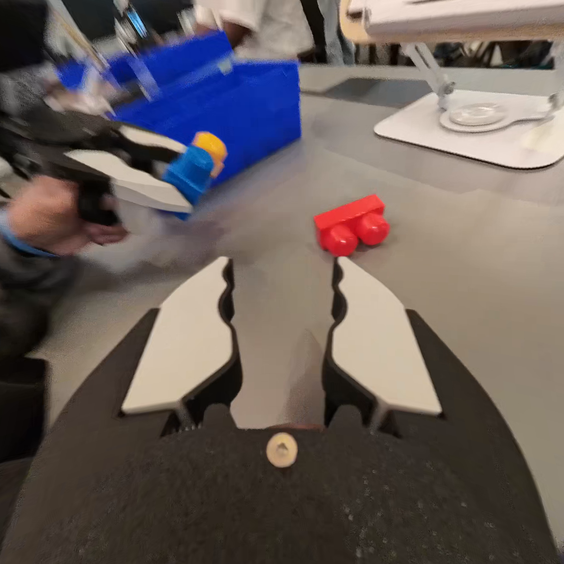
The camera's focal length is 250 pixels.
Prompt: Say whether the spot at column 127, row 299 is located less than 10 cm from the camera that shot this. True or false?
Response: False

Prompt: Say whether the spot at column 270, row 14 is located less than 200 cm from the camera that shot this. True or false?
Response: True

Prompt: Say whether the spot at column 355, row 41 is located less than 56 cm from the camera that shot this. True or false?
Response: True

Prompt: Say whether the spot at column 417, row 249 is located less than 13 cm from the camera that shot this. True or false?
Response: False

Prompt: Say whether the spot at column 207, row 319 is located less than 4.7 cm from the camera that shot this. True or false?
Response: False

